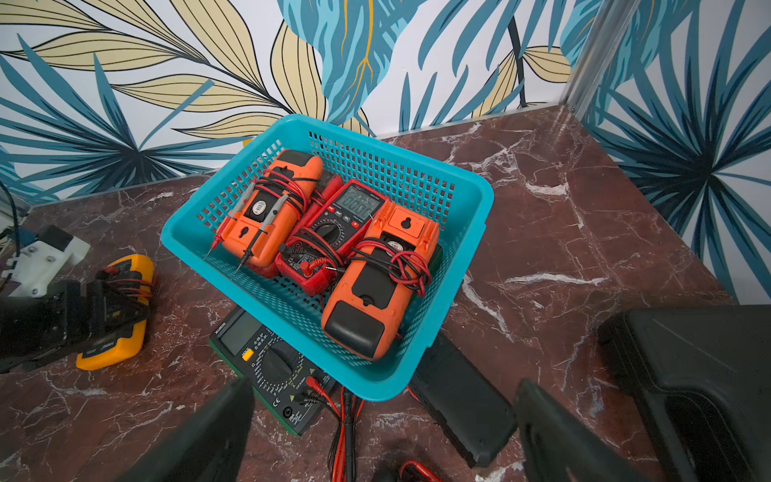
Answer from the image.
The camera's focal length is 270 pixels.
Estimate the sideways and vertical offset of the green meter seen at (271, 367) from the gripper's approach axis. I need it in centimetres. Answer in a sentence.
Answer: It's 12.9 centimetres to the left and 18.3 centimetres down in the gripper's frame.
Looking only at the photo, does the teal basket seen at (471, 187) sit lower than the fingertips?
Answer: No.
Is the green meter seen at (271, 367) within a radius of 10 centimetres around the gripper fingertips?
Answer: No
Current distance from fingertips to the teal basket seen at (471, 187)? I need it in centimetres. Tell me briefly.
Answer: Roughly 28.8 centimetres.
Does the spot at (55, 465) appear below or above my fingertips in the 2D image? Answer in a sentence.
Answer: In the 2D image, the spot at (55, 465) is below the fingertips.
